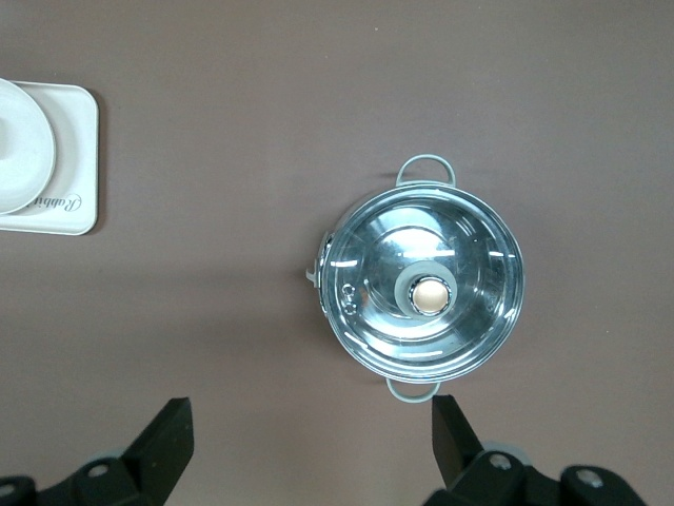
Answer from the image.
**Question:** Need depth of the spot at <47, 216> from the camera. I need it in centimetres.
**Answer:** 61.8

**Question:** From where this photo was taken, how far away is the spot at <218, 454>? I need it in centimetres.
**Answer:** 65.6

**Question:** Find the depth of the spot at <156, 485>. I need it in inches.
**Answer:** 4.7

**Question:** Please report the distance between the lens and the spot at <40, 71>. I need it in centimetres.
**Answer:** 60.0

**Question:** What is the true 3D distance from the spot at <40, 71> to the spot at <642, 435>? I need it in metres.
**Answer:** 1.074

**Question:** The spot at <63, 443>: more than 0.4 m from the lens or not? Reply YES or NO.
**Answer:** YES

